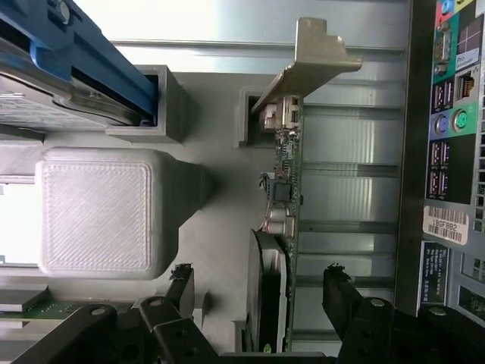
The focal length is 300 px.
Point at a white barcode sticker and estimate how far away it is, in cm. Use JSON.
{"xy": [446, 224], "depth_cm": 17.1}
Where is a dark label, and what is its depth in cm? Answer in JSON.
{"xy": [433, 274], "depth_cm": 19.4}
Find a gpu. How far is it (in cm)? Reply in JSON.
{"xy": [284, 174], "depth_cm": 14.3}
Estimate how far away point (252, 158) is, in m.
0.20
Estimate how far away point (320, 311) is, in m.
0.21
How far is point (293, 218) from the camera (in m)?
0.13
